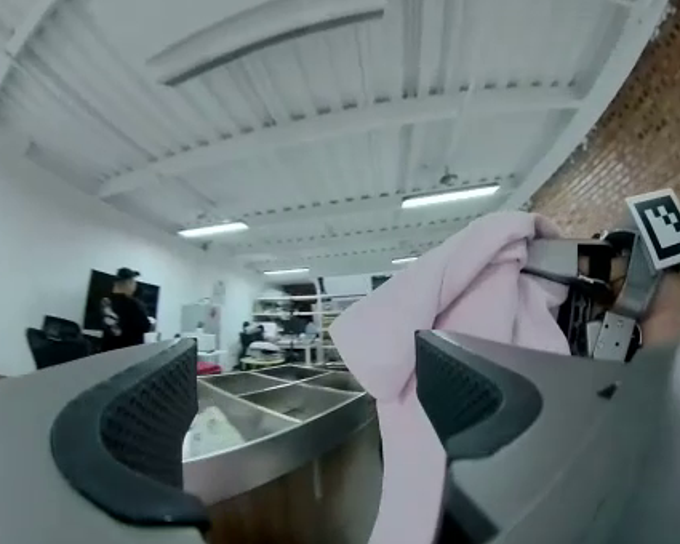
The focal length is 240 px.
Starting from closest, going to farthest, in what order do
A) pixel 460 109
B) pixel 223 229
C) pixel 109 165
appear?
pixel 460 109 → pixel 109 165 → pixel 223 229

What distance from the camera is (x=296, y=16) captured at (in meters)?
0.740

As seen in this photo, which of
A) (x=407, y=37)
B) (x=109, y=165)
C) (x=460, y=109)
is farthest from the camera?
(x=109, y=165)

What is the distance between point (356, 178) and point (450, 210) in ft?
6.951

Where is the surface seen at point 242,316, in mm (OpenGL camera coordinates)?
(-2012, -977, -4879)

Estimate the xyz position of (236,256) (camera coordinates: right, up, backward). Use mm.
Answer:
(-2171, 267, -4781)

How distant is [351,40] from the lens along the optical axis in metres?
1.132

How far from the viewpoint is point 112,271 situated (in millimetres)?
2686

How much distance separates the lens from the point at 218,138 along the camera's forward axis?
1.909 meters

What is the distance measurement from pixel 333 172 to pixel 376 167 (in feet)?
1.725

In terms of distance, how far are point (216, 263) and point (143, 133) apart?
311.5cm

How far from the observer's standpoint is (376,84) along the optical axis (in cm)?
151.5

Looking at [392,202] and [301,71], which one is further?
[392,202]

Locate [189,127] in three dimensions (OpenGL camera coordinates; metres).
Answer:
(-1.387, 1.295, -1.692)

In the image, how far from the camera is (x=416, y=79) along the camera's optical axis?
148.4cm

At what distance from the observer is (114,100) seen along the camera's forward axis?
1.163 metres

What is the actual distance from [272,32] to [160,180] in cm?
223.4

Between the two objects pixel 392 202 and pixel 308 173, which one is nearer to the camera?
pixel 308 173

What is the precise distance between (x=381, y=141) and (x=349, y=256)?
312.0cm

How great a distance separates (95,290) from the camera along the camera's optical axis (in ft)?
6.813

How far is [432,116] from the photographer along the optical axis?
1.673 metres

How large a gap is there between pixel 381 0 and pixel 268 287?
5277 mm

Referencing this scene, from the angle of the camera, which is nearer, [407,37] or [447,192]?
[407,37]
